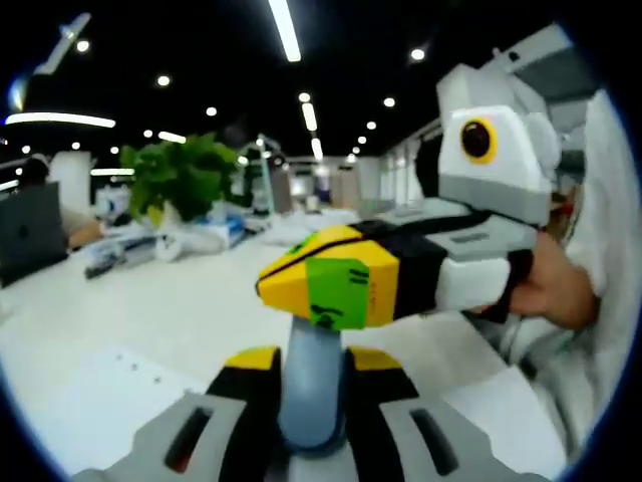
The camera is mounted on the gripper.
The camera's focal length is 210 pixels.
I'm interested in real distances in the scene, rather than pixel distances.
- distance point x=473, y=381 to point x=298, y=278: 5.3 inches
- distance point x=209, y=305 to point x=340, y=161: 245.3 inches
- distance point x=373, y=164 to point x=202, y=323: 250.1 inches
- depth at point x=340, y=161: 228.7 inches
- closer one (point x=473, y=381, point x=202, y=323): Point x=473, y=381
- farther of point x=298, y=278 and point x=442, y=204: Point x=442, y=204
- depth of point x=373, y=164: 225.8 inches
